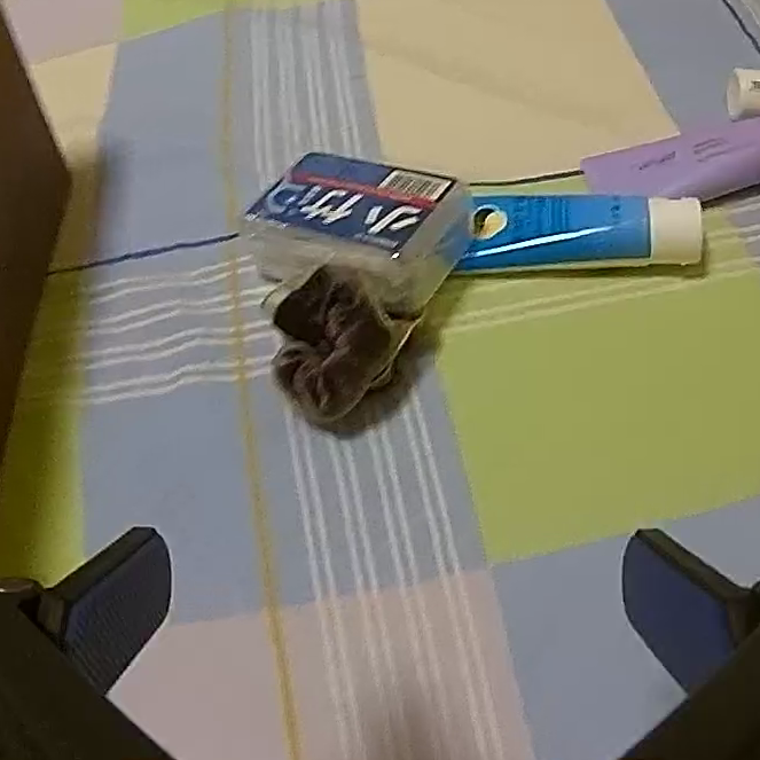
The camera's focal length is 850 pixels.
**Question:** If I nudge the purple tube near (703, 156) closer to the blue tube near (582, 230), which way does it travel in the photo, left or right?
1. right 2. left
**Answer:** 2

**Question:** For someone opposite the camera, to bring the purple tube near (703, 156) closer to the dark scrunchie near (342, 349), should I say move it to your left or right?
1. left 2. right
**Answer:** 2

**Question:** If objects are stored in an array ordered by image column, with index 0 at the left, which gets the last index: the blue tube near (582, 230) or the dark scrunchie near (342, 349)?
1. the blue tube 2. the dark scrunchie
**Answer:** 1

